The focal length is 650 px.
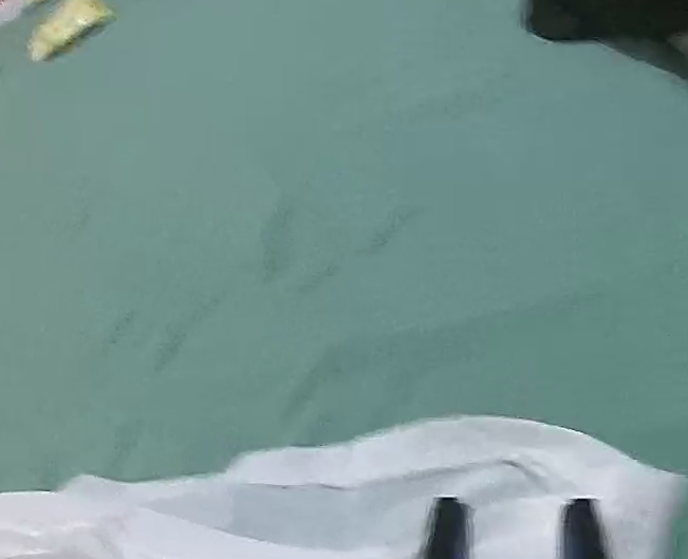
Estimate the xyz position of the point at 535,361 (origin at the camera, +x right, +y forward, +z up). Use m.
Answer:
(0.065, 0.215, -0.028)

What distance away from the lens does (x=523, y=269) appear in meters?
0.246

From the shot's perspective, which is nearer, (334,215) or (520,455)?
(520,455)

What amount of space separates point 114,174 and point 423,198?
0.765 ft

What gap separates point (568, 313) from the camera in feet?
0.736

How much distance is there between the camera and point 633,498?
16.3cm

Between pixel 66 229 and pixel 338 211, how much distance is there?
0.198m

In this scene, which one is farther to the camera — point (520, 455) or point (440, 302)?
point (440, 302)

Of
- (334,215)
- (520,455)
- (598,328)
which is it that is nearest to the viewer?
(520,455)

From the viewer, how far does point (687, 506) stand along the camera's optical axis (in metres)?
0.162

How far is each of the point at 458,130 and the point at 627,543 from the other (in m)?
0.228

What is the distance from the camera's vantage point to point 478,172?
0.296 metres

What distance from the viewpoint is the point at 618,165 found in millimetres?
272

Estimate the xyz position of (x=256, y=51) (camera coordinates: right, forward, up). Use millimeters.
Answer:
(-76, 489, 178)

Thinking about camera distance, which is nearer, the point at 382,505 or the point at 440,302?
the point at 382,505

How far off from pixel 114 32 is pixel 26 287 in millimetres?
452

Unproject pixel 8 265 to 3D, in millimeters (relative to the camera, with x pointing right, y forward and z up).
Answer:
(-226, 393, 15)

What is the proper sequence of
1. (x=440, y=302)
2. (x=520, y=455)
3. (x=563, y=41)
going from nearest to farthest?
(x=520, y=455), (x=440, y=302), (x=563, y=41)

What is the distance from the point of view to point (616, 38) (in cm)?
35.3

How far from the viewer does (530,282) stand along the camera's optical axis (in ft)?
0.788

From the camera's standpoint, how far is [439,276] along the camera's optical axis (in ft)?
0.845

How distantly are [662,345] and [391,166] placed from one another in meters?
0.165

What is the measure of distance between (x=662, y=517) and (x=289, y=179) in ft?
0.812
